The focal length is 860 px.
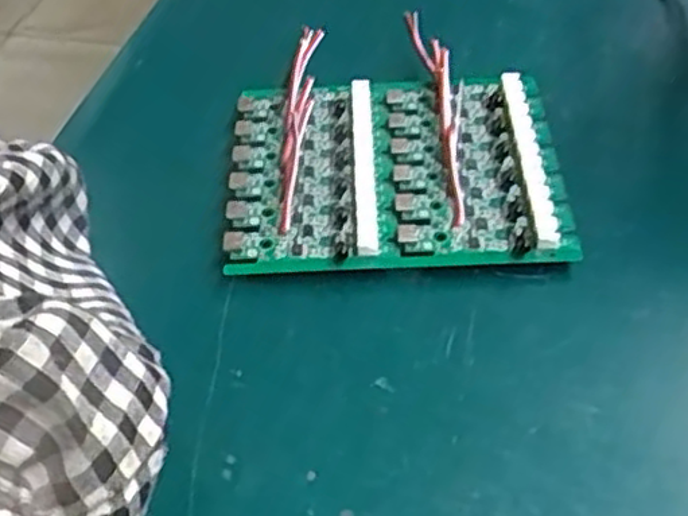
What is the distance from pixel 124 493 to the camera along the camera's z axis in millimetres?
210

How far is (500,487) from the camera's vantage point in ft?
0.82

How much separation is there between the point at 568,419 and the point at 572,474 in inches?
0.70

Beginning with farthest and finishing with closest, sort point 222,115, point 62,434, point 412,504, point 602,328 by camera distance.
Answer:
point 222,115
point 602,328
point 412,504
point 62,434

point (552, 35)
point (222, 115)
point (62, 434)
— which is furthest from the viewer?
point (552, 35)

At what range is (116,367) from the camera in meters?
0.22

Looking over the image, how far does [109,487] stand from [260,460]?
0.07 meters

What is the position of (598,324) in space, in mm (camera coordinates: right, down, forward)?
(83, 22, 283)

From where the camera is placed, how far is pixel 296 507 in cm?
25.2

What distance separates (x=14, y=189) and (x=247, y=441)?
10.6 centimetres

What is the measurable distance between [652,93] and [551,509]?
0.21m

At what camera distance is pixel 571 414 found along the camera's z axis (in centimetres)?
26.3

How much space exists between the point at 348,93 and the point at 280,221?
75 mm

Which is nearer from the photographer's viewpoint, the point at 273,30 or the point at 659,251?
the point at 659,251

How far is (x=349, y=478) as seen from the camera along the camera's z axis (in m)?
0.26

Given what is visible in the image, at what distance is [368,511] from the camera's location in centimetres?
24.9

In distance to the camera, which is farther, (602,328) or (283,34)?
(283,34)

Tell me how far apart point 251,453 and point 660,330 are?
0.14m

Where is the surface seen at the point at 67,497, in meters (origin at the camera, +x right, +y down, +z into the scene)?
(-0.066, 0.057, 0.202)

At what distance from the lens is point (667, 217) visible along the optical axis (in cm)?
32.1

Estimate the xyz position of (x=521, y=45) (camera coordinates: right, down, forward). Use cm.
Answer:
(8.6, -10.3, 42.0)

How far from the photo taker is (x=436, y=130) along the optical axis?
346 mm
